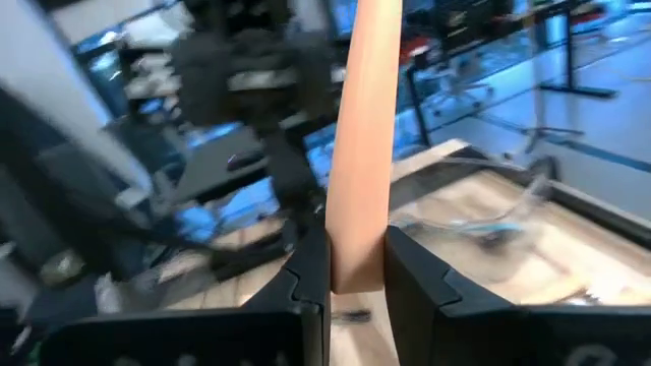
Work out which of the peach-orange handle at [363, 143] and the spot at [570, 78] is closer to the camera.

Closer: the peach-orange handle at [363, 143]

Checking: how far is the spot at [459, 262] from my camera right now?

470mm or so.

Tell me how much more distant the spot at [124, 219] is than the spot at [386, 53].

Looks like 452mm.

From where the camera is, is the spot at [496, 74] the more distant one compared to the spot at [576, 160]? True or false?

True

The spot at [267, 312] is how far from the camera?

Estimated at 36mm.

